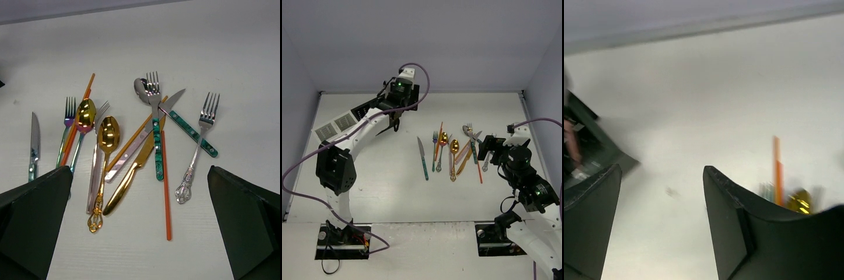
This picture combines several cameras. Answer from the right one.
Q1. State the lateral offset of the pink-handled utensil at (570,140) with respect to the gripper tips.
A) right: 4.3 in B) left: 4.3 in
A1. B)

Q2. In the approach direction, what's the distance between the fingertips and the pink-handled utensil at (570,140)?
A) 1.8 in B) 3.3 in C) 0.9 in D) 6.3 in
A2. B)

